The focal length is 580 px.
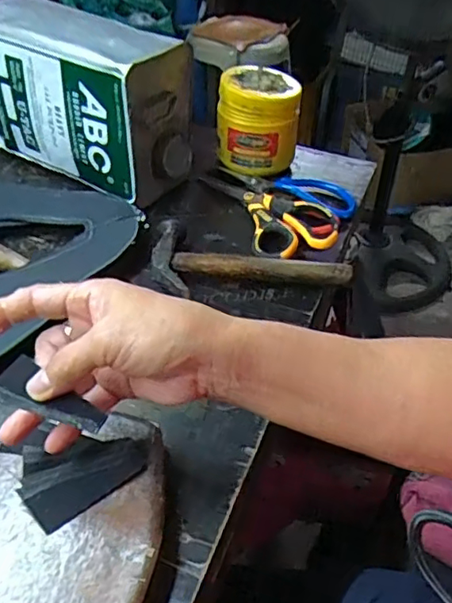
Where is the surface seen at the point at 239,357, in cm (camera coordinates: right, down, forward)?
(0.8, 3.1, 32.5)

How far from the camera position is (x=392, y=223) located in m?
1.80

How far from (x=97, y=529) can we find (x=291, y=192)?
434mm

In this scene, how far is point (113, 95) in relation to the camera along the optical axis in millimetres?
566

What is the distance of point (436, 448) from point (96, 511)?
0.681ft

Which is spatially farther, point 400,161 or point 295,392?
point 400,161

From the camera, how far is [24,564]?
333mm

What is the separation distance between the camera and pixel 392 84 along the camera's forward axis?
2.09m

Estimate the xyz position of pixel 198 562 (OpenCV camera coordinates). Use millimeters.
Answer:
(-16, 157, 352)

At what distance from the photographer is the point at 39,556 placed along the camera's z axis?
0.34 metres

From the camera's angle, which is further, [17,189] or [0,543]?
[17,189]

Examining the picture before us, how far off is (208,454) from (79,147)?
37.5 cm

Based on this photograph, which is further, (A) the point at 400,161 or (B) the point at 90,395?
(A) the point at 400,161

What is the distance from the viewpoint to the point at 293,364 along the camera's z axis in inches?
12.98

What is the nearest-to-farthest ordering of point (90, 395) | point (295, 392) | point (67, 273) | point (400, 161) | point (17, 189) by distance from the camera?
point (295, 392)
point (90, 395)
point (67, 273)
point (17, 189)
point (400, 161)

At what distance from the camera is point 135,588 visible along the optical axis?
1.051 ft

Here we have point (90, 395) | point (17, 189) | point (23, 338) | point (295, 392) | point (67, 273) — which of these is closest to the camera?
point (295, 392)

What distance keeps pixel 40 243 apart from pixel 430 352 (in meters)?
0.41

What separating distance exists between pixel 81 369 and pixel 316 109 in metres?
2.18

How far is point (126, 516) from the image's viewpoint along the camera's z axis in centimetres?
35.3

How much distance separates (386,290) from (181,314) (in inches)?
53.43

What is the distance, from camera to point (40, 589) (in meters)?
0.32

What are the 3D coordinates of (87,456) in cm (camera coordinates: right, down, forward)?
(-8.8, 9.9, 37.4)
